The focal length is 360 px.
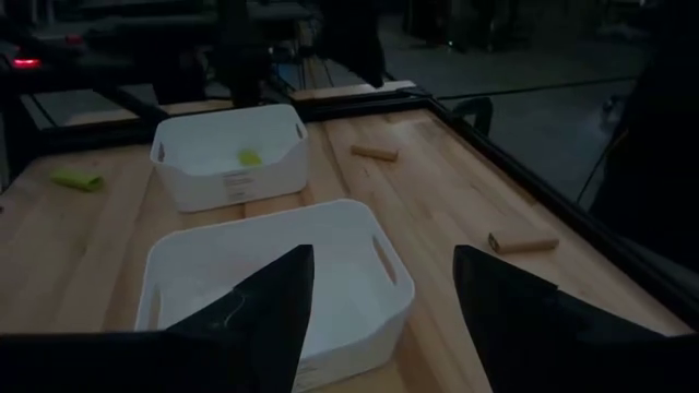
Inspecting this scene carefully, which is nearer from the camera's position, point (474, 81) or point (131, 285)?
point (131, 285)

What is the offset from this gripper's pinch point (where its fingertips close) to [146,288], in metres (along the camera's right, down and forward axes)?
(-0.168, 0.051, 0.159)

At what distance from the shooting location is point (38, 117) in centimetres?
61.2

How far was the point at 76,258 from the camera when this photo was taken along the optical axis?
15.67 inches

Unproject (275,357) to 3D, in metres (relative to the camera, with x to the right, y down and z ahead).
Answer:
(-0.015, 0.032, 0.070)

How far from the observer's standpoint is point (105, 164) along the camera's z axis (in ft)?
1.87

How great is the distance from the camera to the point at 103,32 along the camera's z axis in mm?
844

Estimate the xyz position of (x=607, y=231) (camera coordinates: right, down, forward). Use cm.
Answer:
(29.8, 3.9, 41.0)

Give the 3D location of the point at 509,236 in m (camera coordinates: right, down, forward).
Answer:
(0.183, 0.044, 0.412)

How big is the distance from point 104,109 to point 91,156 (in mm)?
199

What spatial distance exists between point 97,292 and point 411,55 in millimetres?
4657

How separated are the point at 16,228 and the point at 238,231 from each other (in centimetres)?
33.8

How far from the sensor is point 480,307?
3.47 inches

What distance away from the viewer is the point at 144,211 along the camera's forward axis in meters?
0.47

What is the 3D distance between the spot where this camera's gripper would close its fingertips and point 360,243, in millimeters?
246

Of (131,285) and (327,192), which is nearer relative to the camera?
(131,285)

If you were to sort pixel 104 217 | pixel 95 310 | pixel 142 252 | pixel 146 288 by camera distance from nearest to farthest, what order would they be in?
pixel 146 288 → pixel 95 310 → pixel 142 252 → pixel 104 217

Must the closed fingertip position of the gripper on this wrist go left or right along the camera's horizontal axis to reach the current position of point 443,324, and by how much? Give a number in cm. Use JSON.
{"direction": "right", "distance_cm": 7.4}

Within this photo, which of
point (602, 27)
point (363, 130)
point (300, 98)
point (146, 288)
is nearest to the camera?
point (146, 288)

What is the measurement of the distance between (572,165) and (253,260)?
265.9 centimetres

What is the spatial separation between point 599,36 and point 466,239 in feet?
18.57

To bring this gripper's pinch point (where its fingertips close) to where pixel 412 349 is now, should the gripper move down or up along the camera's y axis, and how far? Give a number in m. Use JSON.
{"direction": "down", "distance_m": 0.114}

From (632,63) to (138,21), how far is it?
206.07 inches

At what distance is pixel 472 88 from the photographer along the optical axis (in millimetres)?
3515

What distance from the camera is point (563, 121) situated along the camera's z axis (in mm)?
3010

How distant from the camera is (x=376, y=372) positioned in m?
0.29

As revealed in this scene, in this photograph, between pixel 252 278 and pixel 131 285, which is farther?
pixel 131 285
